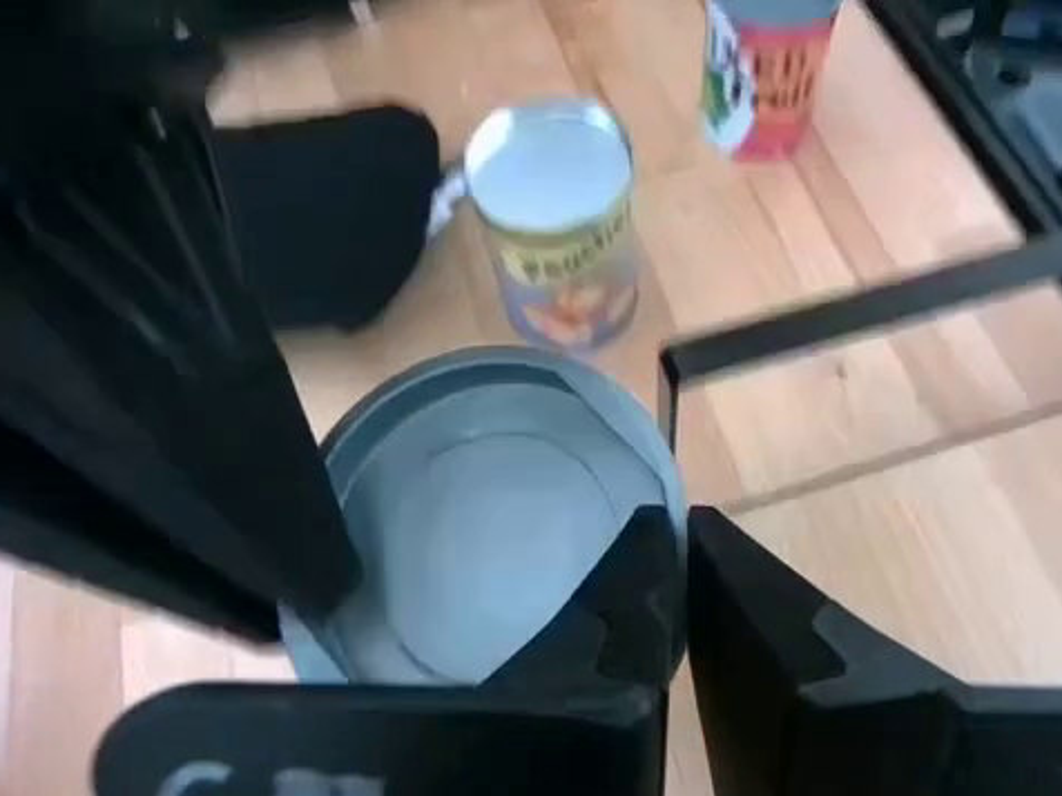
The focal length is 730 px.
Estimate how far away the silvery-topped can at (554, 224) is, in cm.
28.6
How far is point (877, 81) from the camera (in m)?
0.42
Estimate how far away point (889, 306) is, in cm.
15.4
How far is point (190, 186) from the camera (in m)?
0.10
